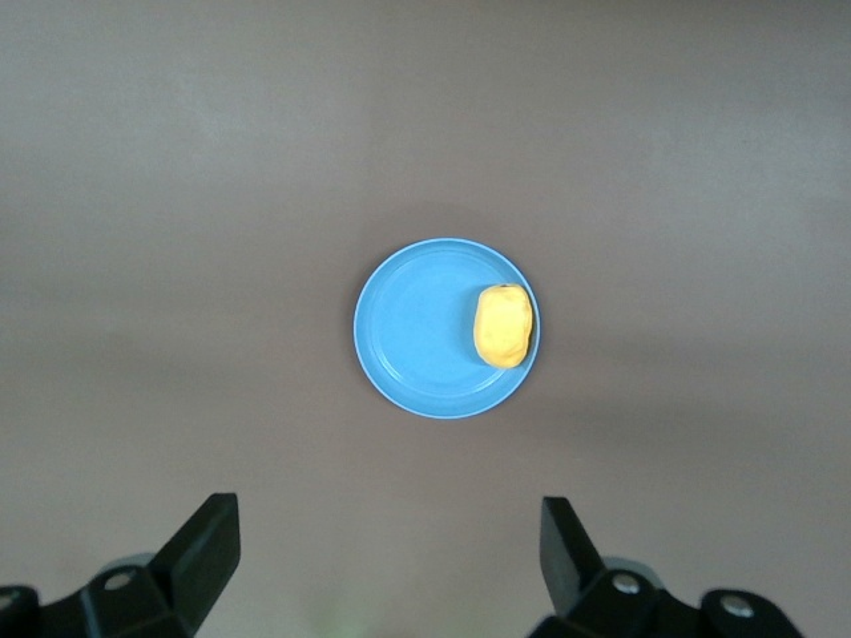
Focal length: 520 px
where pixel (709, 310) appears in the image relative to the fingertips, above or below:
Above.
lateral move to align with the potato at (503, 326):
9.0 cm to the right.
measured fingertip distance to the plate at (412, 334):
41.2 cm.
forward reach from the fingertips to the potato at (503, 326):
36.5 cm.
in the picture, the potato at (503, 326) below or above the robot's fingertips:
Above.
